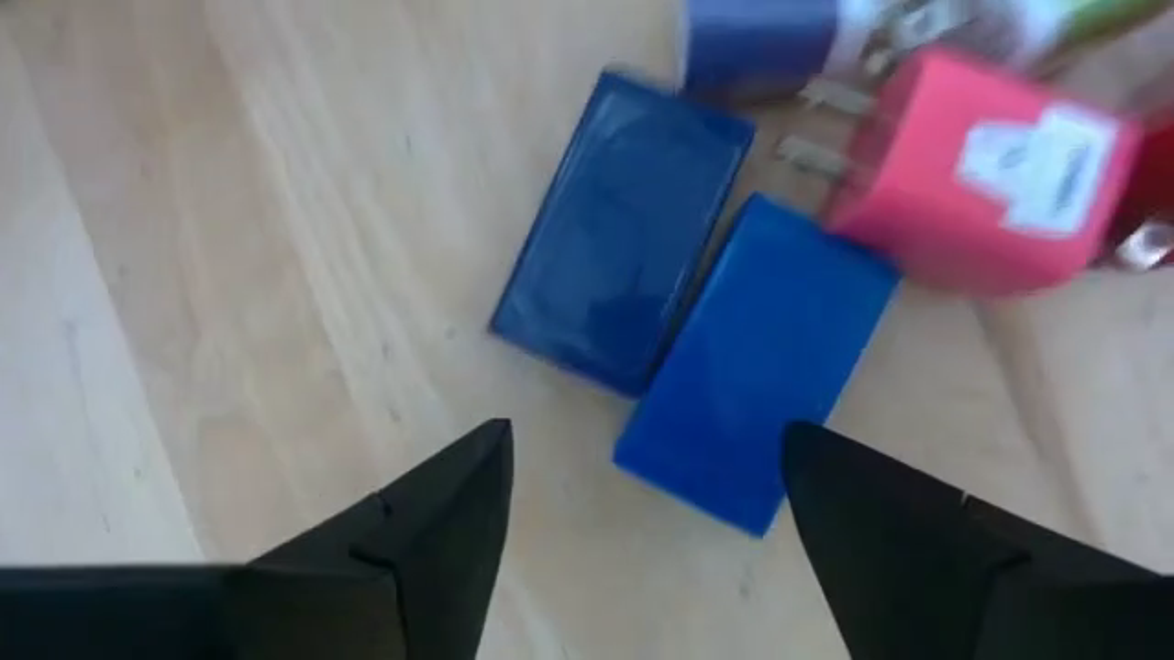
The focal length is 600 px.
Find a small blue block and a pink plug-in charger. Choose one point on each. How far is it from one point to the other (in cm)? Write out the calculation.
Small blue block: at (756, 369), depth ≈ 11.6 cm
Pink plug-in charger: at (984, 165), depth ≈ 9.7 cm
Gap in the image plane ≈ 4.8 cm
Depth gap = 11.6 - 9.7 = 1.9 cm
Straight-line distance = sqrt(gap in the image plane^2 + depth gap^2) = sqrt(4.8^2 + 1.9^2) = 5.2 cm
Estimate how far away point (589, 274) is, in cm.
11.8
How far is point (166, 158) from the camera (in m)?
0.14
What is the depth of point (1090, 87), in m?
0.13
